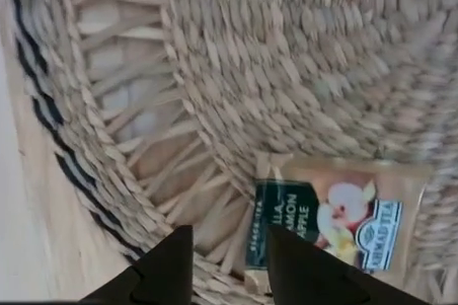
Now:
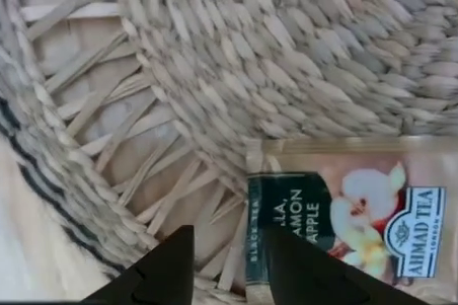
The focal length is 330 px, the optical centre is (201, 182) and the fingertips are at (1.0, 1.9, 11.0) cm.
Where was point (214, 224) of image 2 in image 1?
[223, 217]
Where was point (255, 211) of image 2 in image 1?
[259, 209]
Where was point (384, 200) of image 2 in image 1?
[358, 208]
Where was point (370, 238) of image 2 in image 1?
[345, 237]
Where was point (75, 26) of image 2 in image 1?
[122, 43]
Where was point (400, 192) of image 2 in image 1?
[370, 202]
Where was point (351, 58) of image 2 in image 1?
[343, 96]
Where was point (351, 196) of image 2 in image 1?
[333, 203]
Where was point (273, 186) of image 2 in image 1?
[274, 191]
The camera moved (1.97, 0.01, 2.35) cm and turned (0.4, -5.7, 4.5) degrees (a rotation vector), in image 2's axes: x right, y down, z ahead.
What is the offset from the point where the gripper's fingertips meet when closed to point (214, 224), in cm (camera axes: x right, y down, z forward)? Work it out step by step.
Match in image 1: (223, 217)
Lens distortion: small
Without the rotation = (223, 217) rotated by (-0.4, 5.7, -4.5) degrees = (259, 217)
Parallax in x = 259 - 214 = 45 px
Pixels from centre = 259 - 201 = 58 px
Depth = (focal length * move right - pixels from centre * move ahead) / parallax = (330 * 1.97 - 58 * 2.35) / 45 = (650.1 - 136.3) / 45 = 513.8 / 45 = 11.4 cm
Right of the camera = (x - centre x) * depth / focal length = (214 - 201) * 11.4 / 330 = 0.4 cm
Down from the camera = (y - centre y) * depth / focal length = (224 - 182) * 11.4 / 330 = 1.5 cm
From the fingertips = (right, down, depth) - fingertips = (0.4, 1.5, 11.4) - (1.0, 1.9, 11.0) = (-0.6, -0.4, 0.4) cm
Is that point where the fingertips would close? maybe
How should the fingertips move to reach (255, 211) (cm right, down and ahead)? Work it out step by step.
Match in image 1: (259, 209)
Lens distortion: small
Without the rotation = (259, 209) rotated by (-0.4, 5.7, -4.5) degrees = (296, 206)
Parallax in x = 296 - 255 = 41 px
Pixels from centre = 296 - 201 = 95 px
Depth = (focal length * move right - pixels from centre * move ahead) / parallax = (330 * 1.97 - 95 * 2.35) / 41 = (650.1 - 223.25) / 41 = 426.85 / 41 = 10.4 cm
Right of the camera = (x - centre x) * depth / focal length = (255 - 201) * 10.4 / 330 = 1.7 cm
Down from the camera = (y - centre y) * depth / focal length = (211 - 182) * 10.4 / 330 = 0.9 cm
From the fingertips = (right, down, depth) - fingertips = (1.7, 0.9, 10.4) - (1.0, 1.9, 11.0) = (0.7, -1.0, -0.6) cm
Is that point where the fingertips would close? maybe
